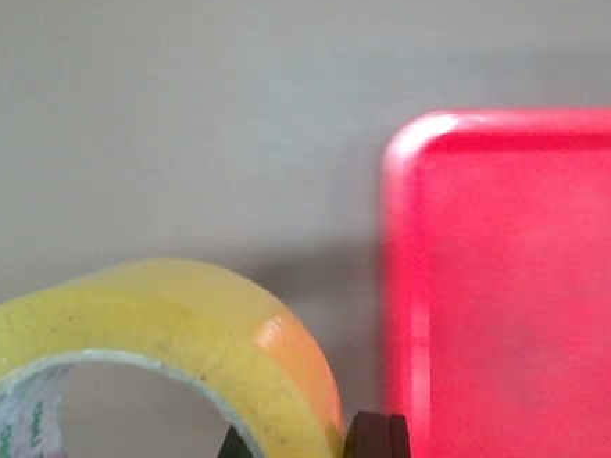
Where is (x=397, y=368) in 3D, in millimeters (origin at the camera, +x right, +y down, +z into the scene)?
(58, 88, 330)

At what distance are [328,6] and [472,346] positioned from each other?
0.237 m

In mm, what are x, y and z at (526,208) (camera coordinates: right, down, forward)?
(145, -13, 342)

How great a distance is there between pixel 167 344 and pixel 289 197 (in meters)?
0.236

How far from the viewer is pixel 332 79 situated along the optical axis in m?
0.342

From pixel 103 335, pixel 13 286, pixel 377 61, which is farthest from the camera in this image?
pixel 13 286

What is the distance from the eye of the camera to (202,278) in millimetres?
146

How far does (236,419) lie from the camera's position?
119 mm

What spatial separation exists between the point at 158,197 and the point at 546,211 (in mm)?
251

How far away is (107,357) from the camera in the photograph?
0.396ft

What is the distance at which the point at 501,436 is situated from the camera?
35.8cm

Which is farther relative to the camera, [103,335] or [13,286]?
[13,286]

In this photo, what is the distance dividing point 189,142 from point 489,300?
8.68 inches

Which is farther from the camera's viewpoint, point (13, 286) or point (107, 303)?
point (13, 286)

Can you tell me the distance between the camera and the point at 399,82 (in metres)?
0.340

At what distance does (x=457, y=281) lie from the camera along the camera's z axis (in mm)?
349

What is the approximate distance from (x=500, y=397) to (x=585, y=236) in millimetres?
124

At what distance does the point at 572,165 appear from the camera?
0.338 meters

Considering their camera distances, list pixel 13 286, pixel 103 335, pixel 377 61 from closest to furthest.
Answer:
pixel 103 335, pixel 377 61, pixel 13 286

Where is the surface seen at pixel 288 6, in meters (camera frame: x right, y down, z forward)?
(-0.010, -0.135, 0.340)

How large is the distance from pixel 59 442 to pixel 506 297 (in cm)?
27.8

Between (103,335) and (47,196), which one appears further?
(47,196)

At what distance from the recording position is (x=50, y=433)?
168 millimetres
